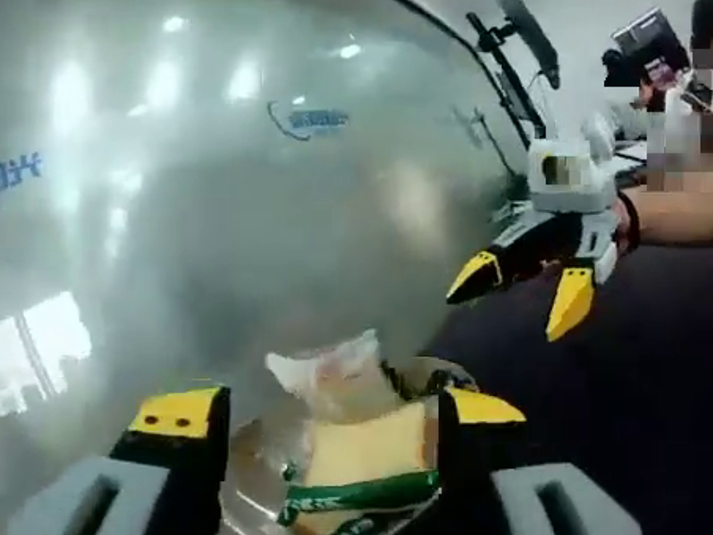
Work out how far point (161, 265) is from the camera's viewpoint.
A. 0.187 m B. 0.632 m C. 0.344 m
C.
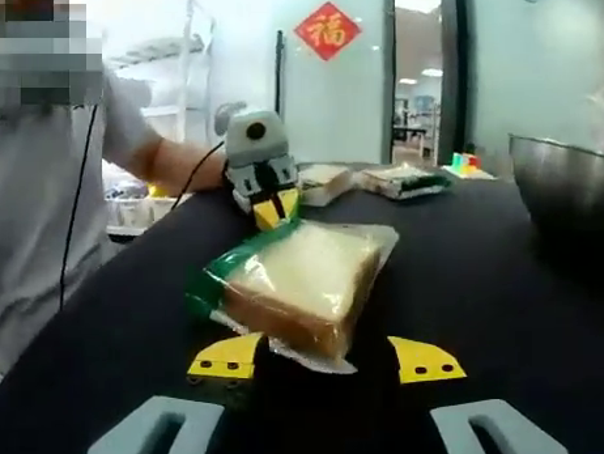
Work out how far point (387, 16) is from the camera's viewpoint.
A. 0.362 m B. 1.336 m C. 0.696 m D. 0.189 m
B.
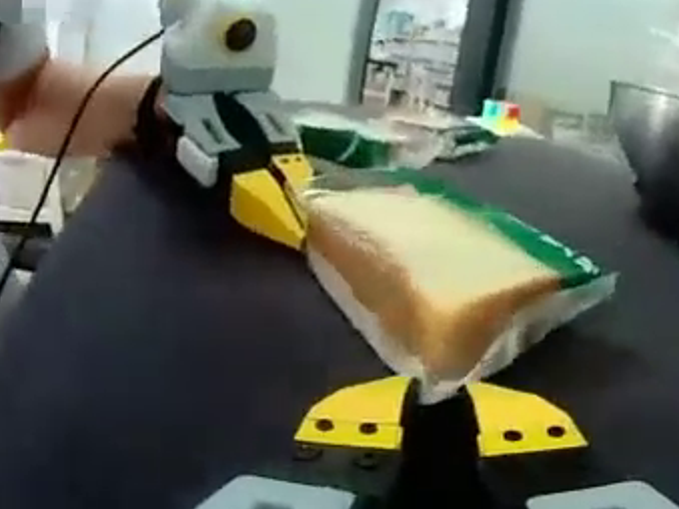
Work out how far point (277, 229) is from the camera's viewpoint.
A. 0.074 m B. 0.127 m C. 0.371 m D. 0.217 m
D.
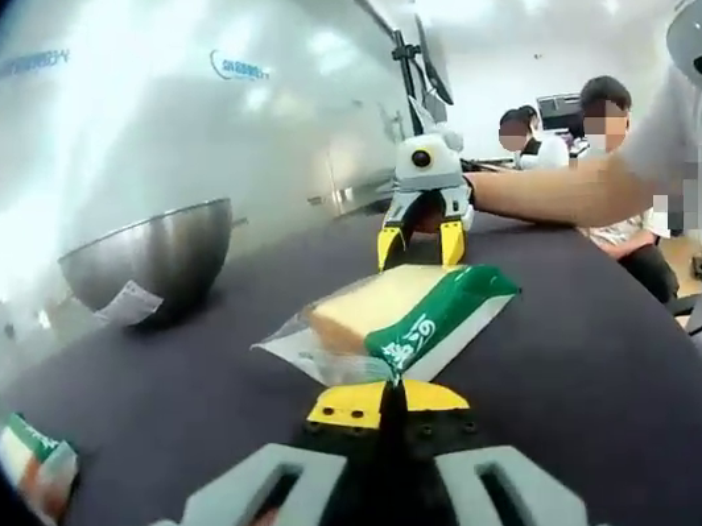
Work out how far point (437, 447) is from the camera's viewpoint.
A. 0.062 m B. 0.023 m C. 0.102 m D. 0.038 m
A.
